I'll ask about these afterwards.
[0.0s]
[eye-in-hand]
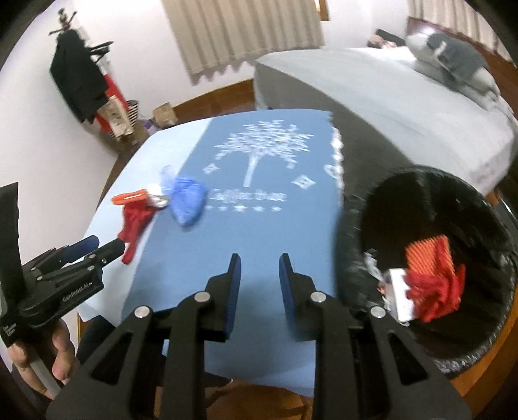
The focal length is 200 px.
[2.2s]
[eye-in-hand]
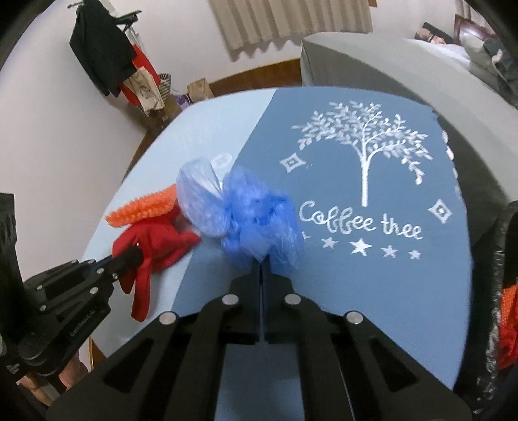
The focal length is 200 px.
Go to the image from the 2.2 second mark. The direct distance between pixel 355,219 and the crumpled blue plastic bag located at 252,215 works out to 108 millimetres.
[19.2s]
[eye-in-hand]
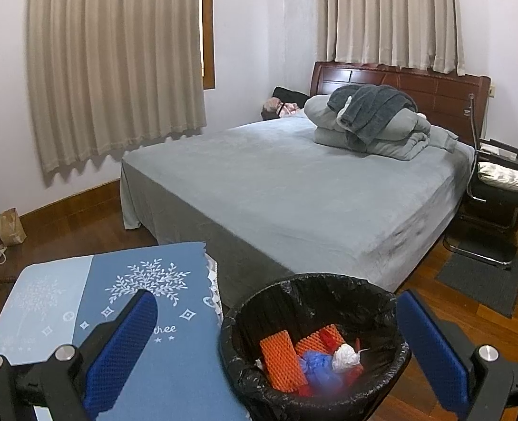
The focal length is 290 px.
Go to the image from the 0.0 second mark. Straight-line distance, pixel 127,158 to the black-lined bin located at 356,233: 1927 millimetres.
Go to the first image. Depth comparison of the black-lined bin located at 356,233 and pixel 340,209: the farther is pixel 340,209.
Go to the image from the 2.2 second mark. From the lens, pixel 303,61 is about 1224 millimetres away.
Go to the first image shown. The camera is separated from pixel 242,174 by 356 millimetres.
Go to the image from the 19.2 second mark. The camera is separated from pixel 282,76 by 3192 millimetres.
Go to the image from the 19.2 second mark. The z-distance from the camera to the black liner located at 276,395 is 358 millimetres.
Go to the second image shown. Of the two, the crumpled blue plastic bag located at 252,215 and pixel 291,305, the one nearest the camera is pixel 291,305.
